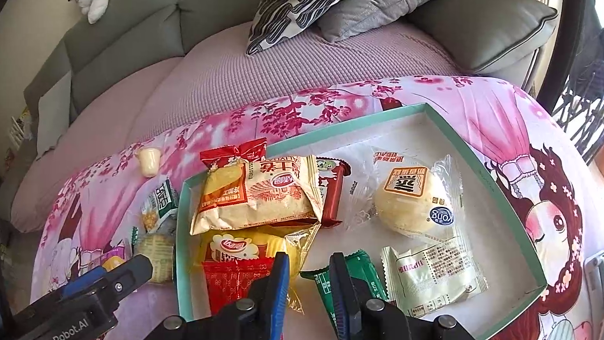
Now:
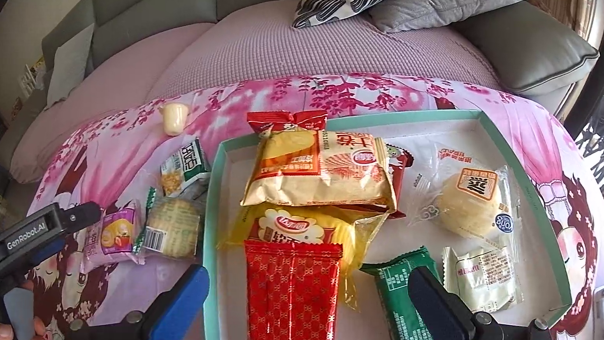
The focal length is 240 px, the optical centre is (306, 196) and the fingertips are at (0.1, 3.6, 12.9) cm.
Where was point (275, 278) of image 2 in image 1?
[226, 291]
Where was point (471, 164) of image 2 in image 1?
[402, 162]
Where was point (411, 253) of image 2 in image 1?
[347, 257]
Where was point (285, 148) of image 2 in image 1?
[219, 183]
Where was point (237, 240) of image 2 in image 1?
[199, 262]
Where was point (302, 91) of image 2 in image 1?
[254, 119]
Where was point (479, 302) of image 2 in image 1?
[425, 297]
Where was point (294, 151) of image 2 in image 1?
[226, 184]
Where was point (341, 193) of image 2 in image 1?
[269, 213]
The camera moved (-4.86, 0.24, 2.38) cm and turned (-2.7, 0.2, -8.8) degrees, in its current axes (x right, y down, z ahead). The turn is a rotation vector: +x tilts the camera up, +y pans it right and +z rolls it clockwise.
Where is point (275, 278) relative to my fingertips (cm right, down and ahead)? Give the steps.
Same point in image 1: (226, 291)
Lens distortion: too large to triangulate
Depth by eye ≈ 13.5 cm
Right of the camera ≈ -1.8 cm
Down from the camera ≈ 4.8 cm
From the fingertips = (right, down, depth) − fingertips = (-1.8, 4.8, 13.5) − (0.1, 3.6, 12.9) = (-1.9, 1.2, 0.6) cm
Would closing now pinch that exact spot? maybe
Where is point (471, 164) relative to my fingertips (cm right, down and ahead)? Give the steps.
Same point in image 1: (402, 162)
Lens distortion: too large to triangulate
Depth by eye ≈ 15.2 cm
Right of the camera ≈ 12.7 cm
Down from the camera ≈ -2.5 cm
From the fingertips = (right, down, depth) − fingertips = (12.7, -2.5, 15.2) − (0.1, 3.6, 12.9) = (12.6, -6.1, 2.3) cm
Would closing now pinch that exact spot? no
